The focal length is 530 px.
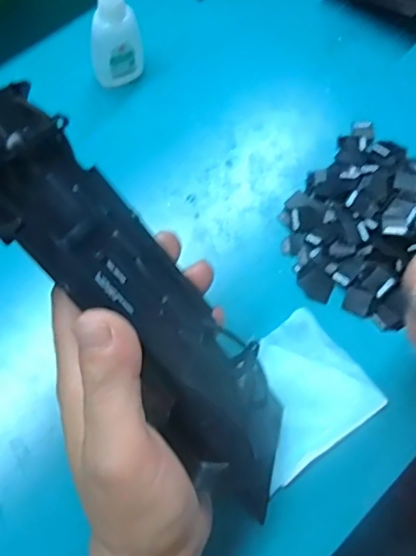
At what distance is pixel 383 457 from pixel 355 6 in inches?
12.23

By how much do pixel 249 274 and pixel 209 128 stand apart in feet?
0.36

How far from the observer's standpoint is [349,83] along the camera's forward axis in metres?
0.38

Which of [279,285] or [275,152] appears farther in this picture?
[275,152]

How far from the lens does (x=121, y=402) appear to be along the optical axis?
0.17 m

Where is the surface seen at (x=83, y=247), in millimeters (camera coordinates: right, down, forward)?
(-48, -12, 201)

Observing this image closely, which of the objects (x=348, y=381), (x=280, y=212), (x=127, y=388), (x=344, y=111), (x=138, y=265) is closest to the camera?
(x=127, y=388)

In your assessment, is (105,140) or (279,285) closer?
(279,285)

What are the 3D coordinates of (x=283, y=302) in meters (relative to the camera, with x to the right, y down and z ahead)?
(0.044, 0.015, 0.315)

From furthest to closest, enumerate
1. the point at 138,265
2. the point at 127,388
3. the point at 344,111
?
the point at 344,111, the point at 138,265, the point at 127,388

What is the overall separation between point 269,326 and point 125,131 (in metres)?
0.16

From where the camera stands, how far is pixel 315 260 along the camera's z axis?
1.069ft

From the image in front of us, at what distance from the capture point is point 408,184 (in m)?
0.34

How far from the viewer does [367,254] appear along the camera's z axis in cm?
31.9

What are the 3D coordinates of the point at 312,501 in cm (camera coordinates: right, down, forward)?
(5.5, 11.7, 27.7)

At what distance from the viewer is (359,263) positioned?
32.0 cm

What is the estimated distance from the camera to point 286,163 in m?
0.35

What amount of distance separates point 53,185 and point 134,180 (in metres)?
0.15

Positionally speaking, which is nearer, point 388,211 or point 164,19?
point 388,211

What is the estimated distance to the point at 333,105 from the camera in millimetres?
375

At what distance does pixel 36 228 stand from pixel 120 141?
0.599 ft

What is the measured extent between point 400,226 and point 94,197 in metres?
0.19

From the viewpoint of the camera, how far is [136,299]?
20.9 cm
